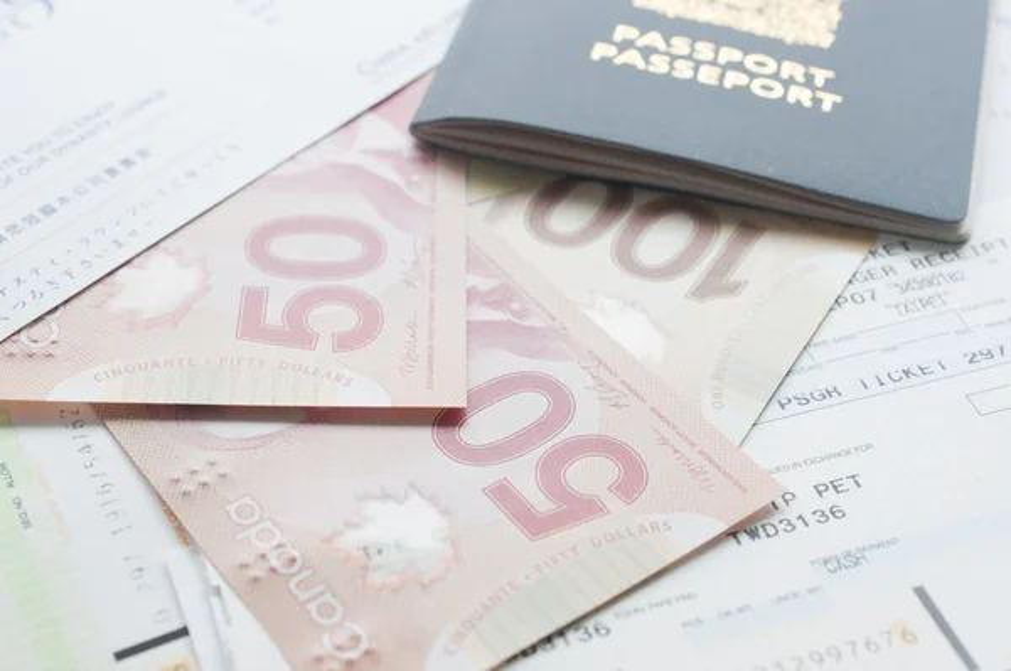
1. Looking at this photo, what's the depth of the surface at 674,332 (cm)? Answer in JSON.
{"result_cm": 26.9}
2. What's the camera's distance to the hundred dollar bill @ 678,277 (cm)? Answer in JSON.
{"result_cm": 27.7}
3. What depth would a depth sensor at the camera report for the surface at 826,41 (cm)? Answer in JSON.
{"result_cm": 29.5}
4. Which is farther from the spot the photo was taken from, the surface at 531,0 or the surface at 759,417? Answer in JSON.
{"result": "surface at 531,0"}
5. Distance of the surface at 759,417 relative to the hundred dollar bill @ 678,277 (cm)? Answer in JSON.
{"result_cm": 3.0}
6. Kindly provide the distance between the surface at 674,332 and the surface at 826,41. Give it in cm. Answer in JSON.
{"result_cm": 6.4}
